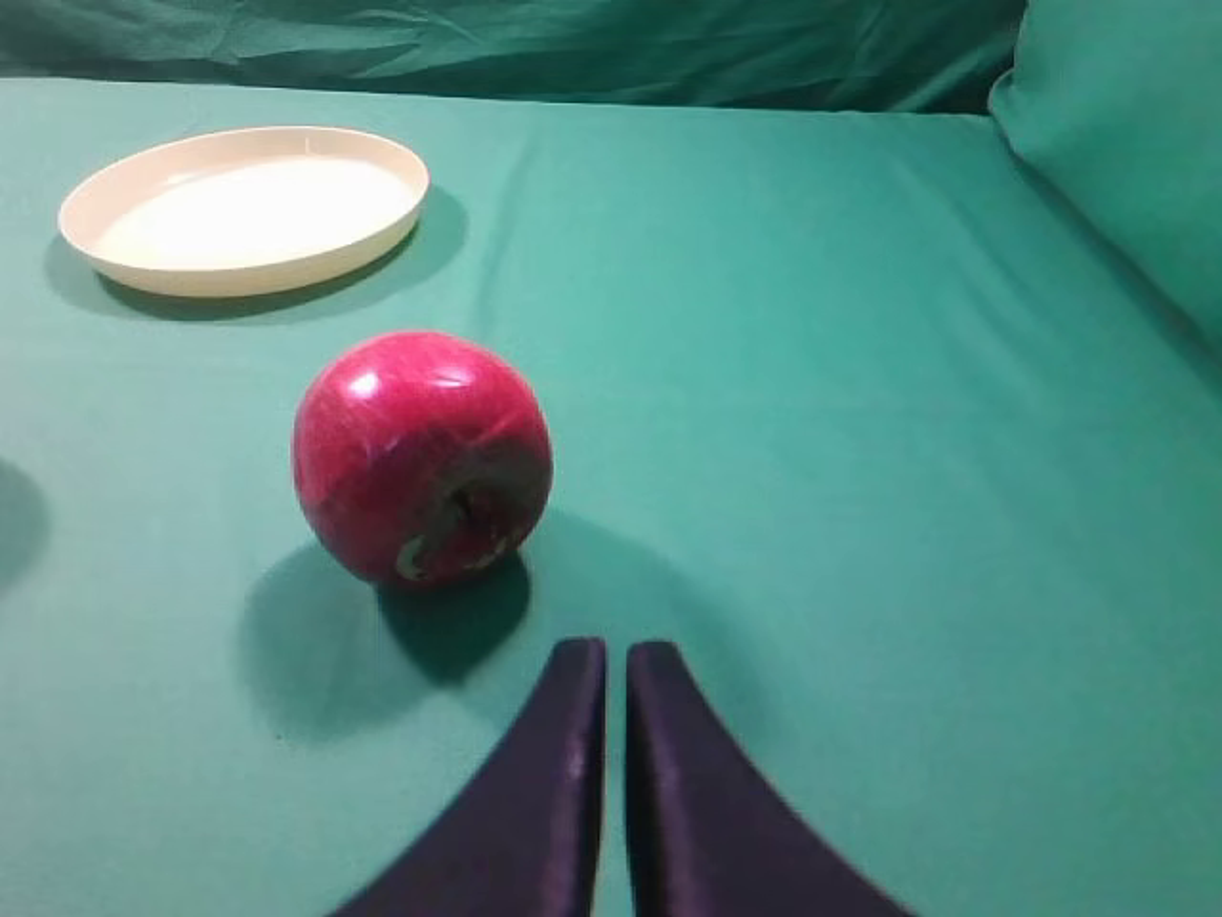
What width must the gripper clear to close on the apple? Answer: Roughly 3.0 inches.
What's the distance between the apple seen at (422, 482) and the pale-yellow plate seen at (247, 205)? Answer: I'd say 13.2 inches.
